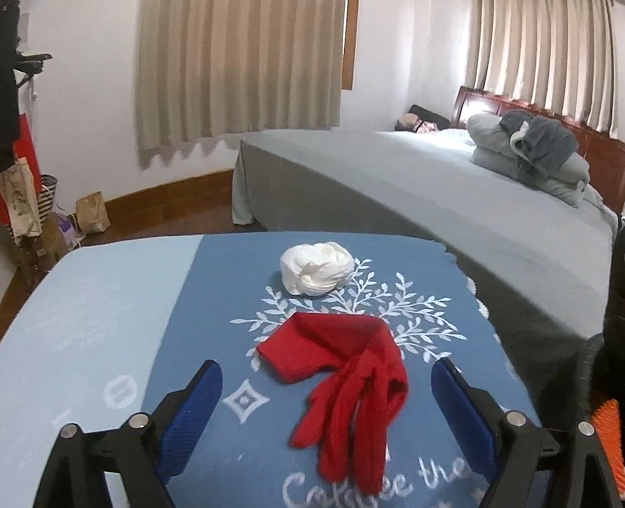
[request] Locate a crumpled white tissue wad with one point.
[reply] (318, 268)
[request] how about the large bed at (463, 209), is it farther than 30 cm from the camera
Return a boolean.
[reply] true
